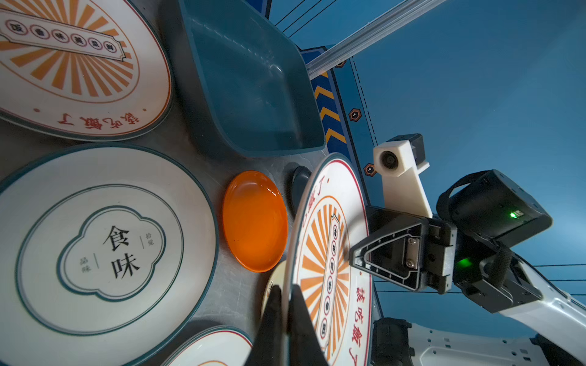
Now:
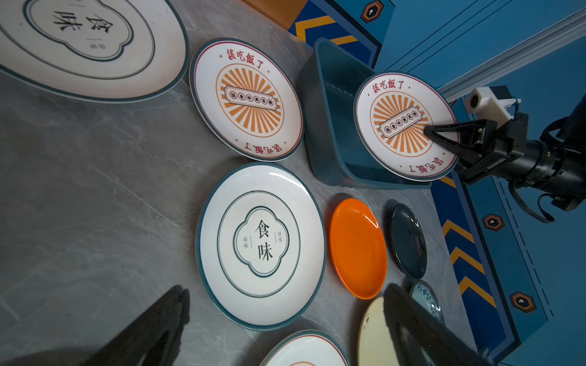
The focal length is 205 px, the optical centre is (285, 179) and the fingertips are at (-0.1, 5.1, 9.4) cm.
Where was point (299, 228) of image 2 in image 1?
[179, 220]
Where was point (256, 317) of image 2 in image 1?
[113, 357]
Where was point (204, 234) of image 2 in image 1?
out of view
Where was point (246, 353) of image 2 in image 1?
out of view
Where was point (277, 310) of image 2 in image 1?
[150, 334]
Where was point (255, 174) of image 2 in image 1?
[90, 163]
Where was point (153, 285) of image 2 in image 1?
out of view
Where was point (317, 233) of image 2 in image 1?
[204, 221]
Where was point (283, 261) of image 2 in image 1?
[158, 268]
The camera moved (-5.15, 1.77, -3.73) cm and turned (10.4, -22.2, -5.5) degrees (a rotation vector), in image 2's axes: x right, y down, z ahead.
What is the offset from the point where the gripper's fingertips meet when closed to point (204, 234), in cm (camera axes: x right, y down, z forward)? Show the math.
Same point in image 1: out of view, so can't triangulate
Depth ≈ 21.1 cm
Right of the camera ≈ -8.3 cm
Down from the camera ≈ 5.3 cm
From the fingertips = (right, down, depth) − fingertips = (-8.3, 5.3, 21.1) − (-0.1, 5.1, 9.4) = (-8.2, 0.2, 11.7) cm
Between the fingers? no
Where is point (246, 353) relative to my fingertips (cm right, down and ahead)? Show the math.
Same point in image 1: out of view, so can't triangulate
Depth ≈ 21.6 cm
Right of the camera ≈ -4.2 cm
Down from the camera ≈ 17.1 cm
From the fingertips = (right, down, depth) − fingertips = (-4.2, 17.1, 21.6) − (-0.1, 5.1, 9.4) = (-4.1, 12.0, 12.2) cm
Between the fingers? no
